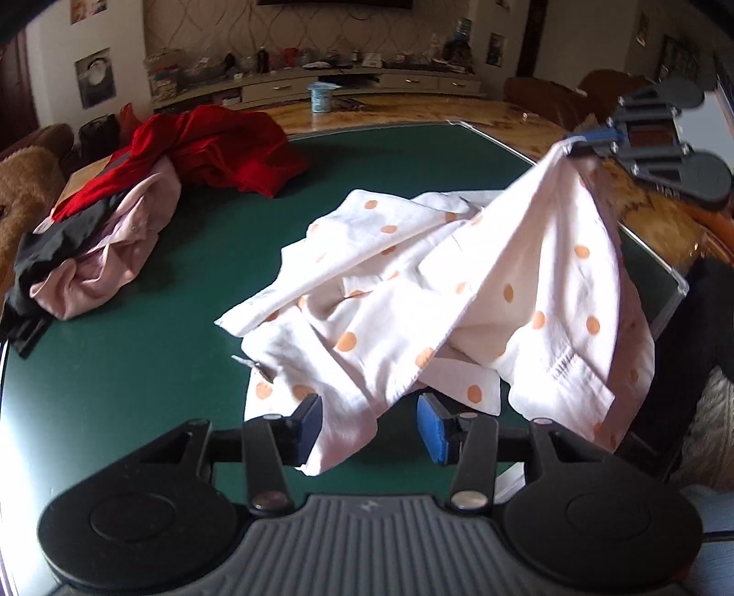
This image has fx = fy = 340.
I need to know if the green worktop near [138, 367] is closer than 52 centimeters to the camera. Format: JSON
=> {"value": true}
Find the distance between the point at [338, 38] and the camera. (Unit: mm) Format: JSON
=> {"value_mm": 1788}
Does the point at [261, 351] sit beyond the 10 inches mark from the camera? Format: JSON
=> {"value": false}
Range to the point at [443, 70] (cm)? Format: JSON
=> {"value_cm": 203.2}
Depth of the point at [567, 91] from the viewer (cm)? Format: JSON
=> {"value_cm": 140.5}
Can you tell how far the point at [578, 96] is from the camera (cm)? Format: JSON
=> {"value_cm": 140.8}
